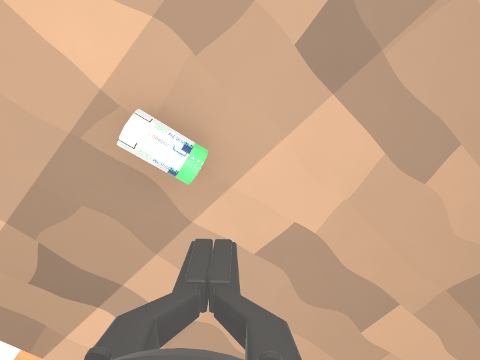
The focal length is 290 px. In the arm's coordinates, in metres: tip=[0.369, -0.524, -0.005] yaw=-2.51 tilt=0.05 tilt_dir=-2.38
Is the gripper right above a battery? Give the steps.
Battery: pixel (162, 147)
Going straight down, the gripper lands at: (219, 170)
Offset right in the image ≈ -0.033 m
Offset up in the image ≈ 0.025 m
Image right, in the arm's axes = (cos(yaw), sin(yaw)) = (cos(-2.51), sin(-2.51)) = (-0.807, -0.590)
Image up, in the arm's axes = (-sin(yaw), cos(yaw)) = (0.590, -0.807)
Move = offset right * image right + offset up * image up = -0.033 * (-0.807, -0.590) + 0.025 * (0.590, -0.807) = (0.041, -0.001) m
Goal = tip + move = (0.369, -0.524) + (0.041, -0.001) = (0.410, -0.525) m
Length of the move = sqrt(0.041^2 + (-0.001)^2) = 0.041 m
Lined up (within 0.02 m)? 0.041 >= 0.02, so no
